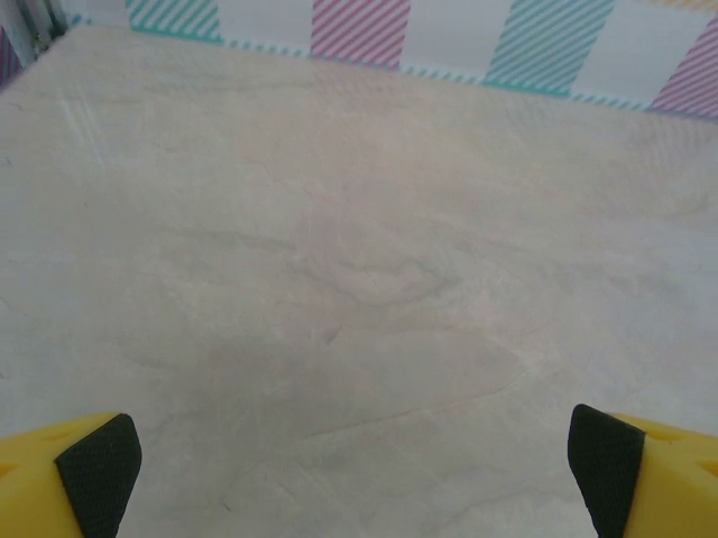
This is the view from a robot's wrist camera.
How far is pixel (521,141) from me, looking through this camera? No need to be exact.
approx. 14 inches
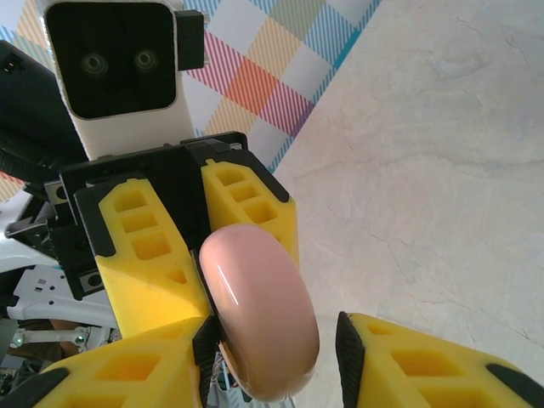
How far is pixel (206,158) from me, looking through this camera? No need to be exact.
approx. 6 inches
